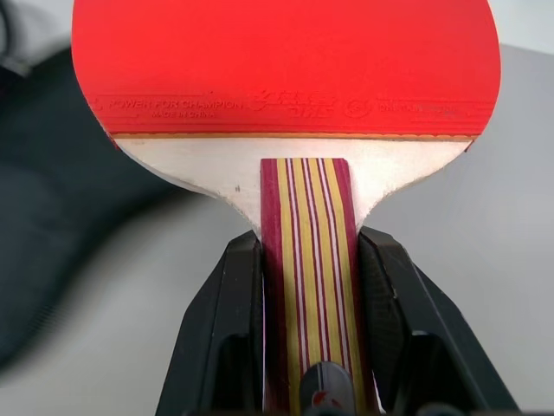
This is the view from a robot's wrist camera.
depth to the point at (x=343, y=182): 9.5 cm
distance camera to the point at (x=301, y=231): 8.3 cm
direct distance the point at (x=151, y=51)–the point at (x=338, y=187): 7.0 cm
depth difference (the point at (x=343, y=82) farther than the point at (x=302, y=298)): 3.2 cm
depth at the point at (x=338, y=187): 9.3 cm
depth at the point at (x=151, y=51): 10.4 cm
